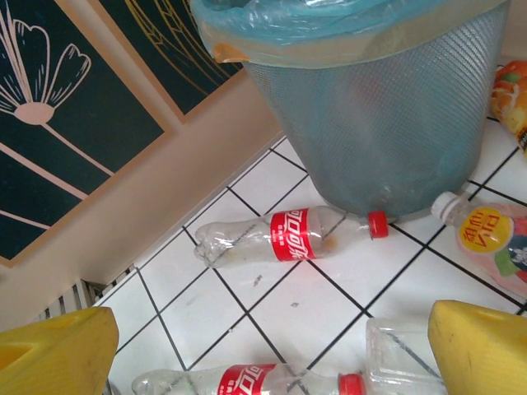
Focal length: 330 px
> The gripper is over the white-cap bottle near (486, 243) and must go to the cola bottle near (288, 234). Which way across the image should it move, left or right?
left
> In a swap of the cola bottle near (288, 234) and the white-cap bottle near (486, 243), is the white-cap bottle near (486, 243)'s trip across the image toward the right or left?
left
